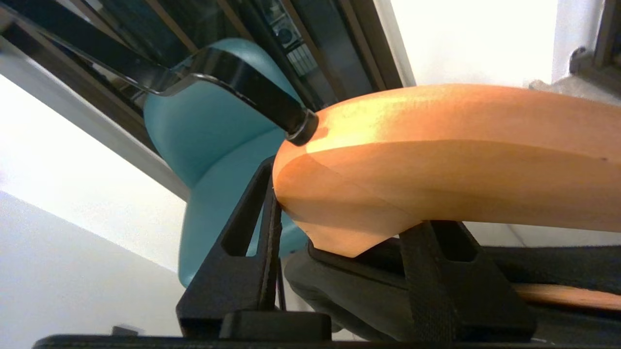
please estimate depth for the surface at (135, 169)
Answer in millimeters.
That's 1077 mm.
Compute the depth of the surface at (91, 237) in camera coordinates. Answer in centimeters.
123 cm or so.
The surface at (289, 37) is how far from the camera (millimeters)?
That's 960 mm.
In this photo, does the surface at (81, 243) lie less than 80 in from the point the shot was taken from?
yes
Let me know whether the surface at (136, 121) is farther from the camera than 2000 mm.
no
